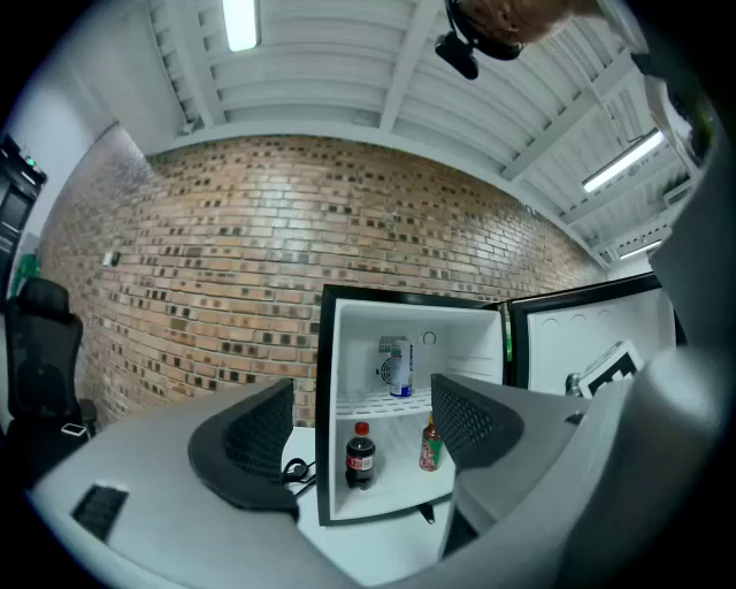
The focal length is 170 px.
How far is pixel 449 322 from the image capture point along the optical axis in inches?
17.85

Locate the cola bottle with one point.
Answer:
(362, 457)

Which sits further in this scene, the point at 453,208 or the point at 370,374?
the point at 453,208

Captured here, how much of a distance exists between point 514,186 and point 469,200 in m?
1.103

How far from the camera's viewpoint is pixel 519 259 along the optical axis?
113.6 centimetres

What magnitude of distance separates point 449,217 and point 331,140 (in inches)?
39.36

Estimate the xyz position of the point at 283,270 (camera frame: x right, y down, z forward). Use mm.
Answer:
(-374, -94, 747)

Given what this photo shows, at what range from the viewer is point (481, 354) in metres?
0.378

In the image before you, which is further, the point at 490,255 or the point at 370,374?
the point at 490,255

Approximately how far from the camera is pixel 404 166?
3.536 ft

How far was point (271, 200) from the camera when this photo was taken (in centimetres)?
81.4

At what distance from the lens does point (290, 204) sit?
830 millimetres

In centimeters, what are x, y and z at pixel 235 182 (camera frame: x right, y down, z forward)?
(-78.3, -65.7, 79.4)

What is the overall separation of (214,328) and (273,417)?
85.6 cm

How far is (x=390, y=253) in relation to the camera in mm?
874

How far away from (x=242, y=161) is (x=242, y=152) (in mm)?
116

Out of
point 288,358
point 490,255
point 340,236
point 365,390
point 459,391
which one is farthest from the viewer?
point 490,255

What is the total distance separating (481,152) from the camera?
1373 millimetres
